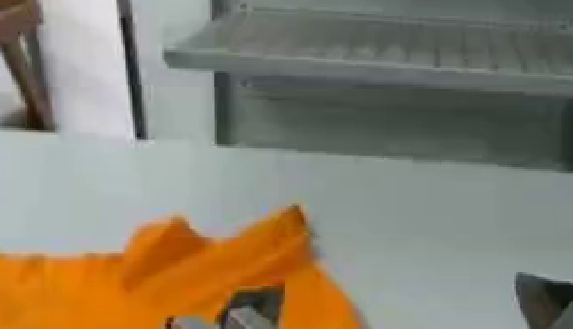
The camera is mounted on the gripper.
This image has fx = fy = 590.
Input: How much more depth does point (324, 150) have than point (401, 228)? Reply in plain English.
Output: Looks like 111 centimetres.
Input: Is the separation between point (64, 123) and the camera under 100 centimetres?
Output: No.
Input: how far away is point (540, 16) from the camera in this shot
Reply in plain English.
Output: Depth: 134 centimetres.
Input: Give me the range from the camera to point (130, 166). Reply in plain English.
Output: 59 centimetres from the camera.
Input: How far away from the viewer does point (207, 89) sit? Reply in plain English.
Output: It's roughly 148 centimetres from the lens.
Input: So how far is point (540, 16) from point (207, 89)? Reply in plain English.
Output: Approximately 82 centimetres.
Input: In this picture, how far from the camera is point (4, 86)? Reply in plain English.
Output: The camera is 203 centimetres from point (4, 86).
